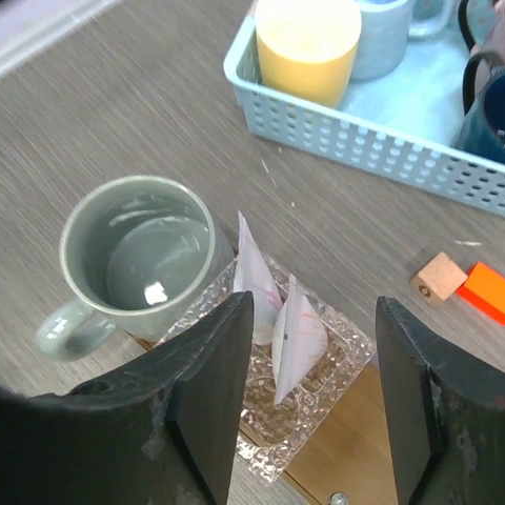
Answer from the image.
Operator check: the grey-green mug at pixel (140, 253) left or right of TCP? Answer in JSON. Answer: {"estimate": "left"}
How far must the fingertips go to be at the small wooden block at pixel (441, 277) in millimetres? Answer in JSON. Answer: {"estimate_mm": 235}
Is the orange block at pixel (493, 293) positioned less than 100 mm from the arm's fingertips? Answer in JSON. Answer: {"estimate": false}
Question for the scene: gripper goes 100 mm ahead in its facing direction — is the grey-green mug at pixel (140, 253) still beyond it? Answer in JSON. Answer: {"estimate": true}
